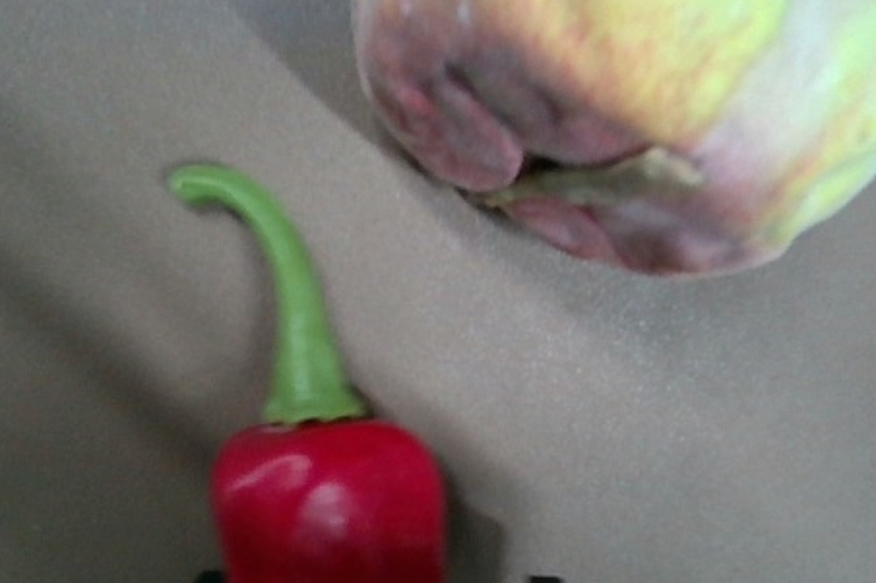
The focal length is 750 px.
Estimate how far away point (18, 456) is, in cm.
14.1
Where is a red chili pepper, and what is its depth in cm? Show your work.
Position in the image: (326, 492)
Opposite edges: (213, 495), (439, 476)
Span in the image = sqrt((439 - 213)**2 + (495 - 476)**2) = 227 px
True span ~ 3.8 cm
Depth = focal length * true span / span in the image = 750 * 3.8 / 227 = 12.6 cm
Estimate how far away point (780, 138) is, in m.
0.081
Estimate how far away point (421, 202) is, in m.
0.141
